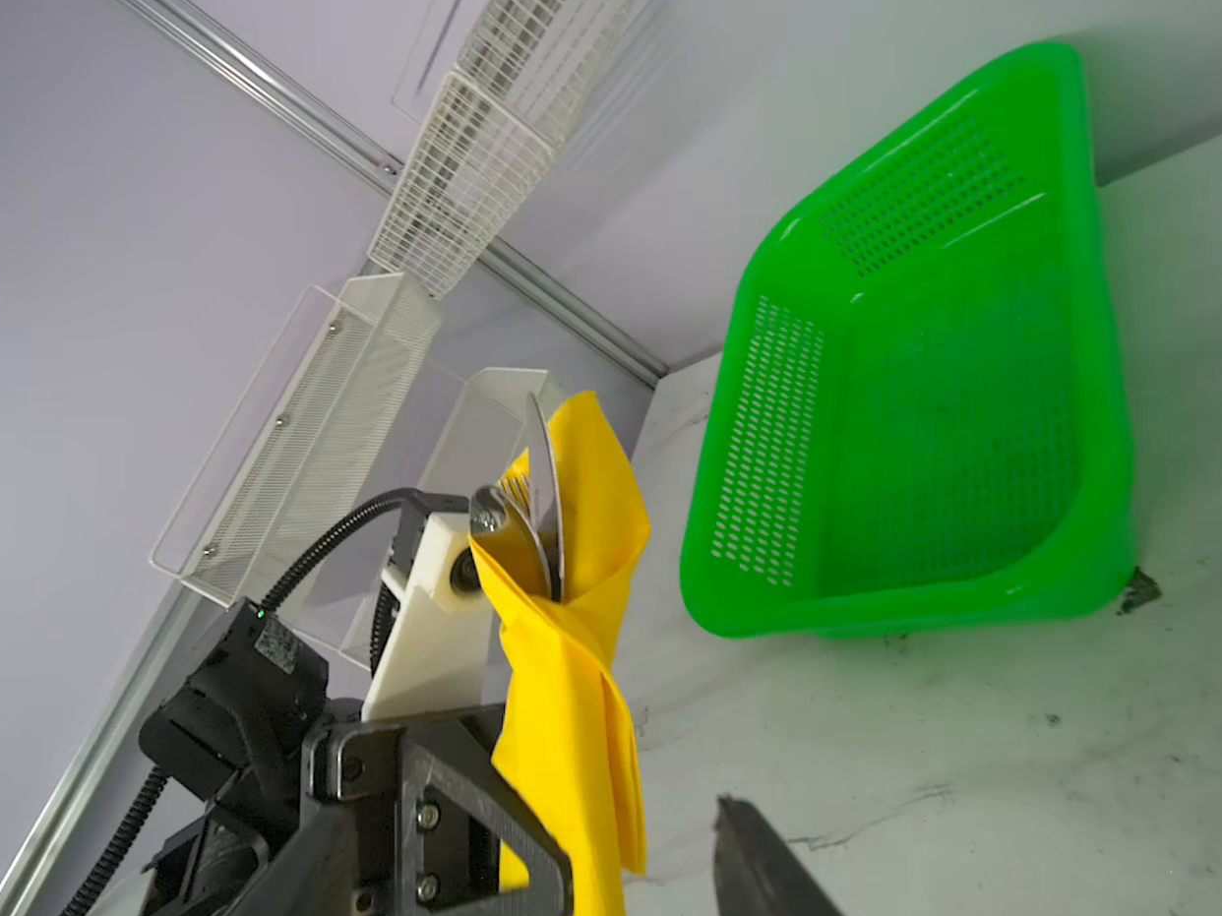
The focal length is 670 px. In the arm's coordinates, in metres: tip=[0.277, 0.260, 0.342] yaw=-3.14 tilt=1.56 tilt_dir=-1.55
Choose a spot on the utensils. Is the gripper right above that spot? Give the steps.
Utensils: pixel (537, 500)
Where the gripper would land: below the picture
Offset right in the picture ≈ -0.015 m
Offset up in the picture ≈ 0.123 m
Picture right, in the arm's axes = (cos(yaw), sin(yaw)) = (cos(-3.14), sin(-3.14)) = (-1.000, -0.002)
Picture up, in the arm's axes = (-sin(yaw), cos(yaw)) = (0.002, -1.000)
Move = offset right × picture right + offset up × picture up = -0.015 × (-1.000, -0.002) + 0.123 × (0.002, -1.000) = (0.015, -0.123) m
Goal = tip + move = (0.277, 0.260) + (0.015, -0.123) = (0.292, 0.137) m
Distance to move = √(0.015² + (-0.123)²) = 0.124 m
Lined up (within 0.02 m)? 0.124 ≥ 0.02, so no
